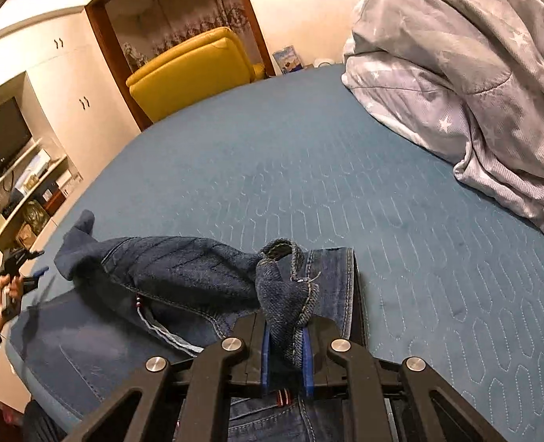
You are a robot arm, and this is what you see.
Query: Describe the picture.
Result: A black gripper holds a piece of dark denim clothing on a blue quilted bed, with a grey star-patterned bundle of fabric to the right and a yellow chair behind.
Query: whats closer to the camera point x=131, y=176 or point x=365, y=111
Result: Point x=365, y=111 is closest.
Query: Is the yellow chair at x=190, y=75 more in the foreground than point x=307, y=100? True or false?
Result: False.
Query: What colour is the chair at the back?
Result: Yellow
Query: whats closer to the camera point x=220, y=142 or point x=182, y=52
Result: Point x=220, y=142 is closest.
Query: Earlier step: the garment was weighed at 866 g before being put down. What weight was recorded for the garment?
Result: 866 g
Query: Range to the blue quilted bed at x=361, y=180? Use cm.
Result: It's 34.7 cm away.
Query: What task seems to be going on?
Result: Picking up or folding clothing
